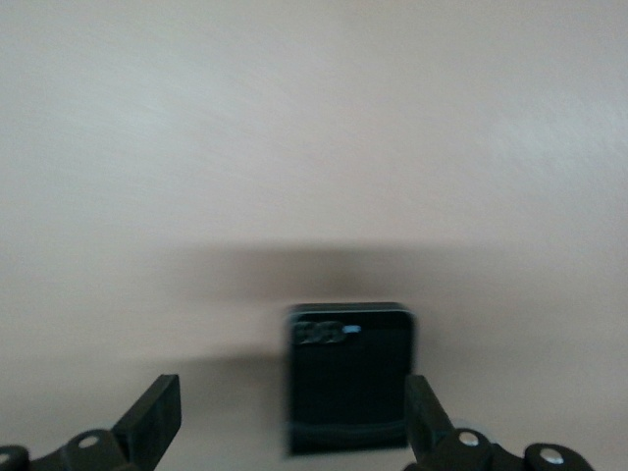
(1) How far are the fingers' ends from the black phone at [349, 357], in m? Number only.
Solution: 0.045
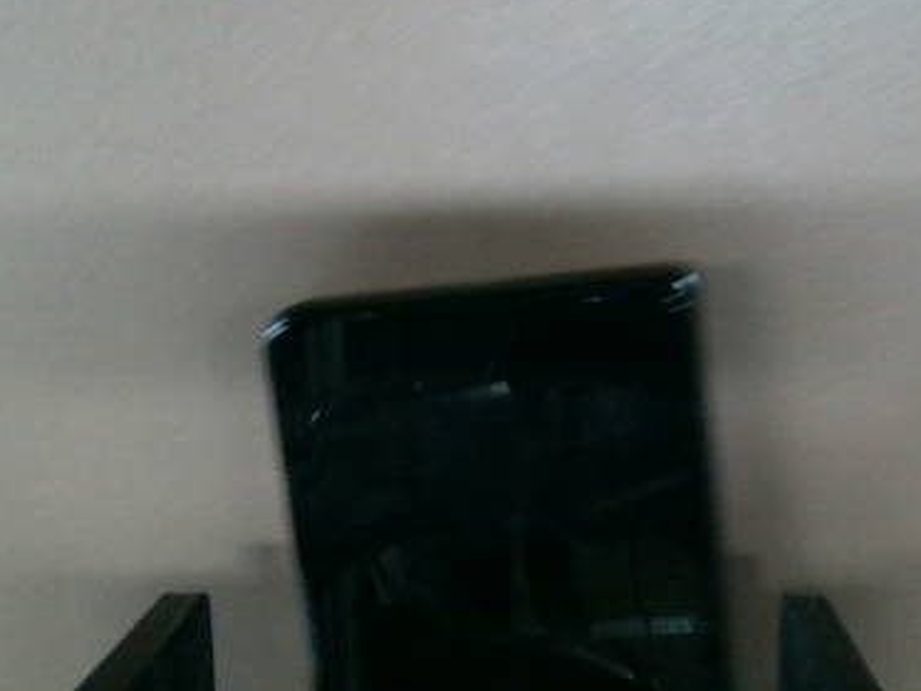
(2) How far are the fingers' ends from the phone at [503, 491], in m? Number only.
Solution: 0.026
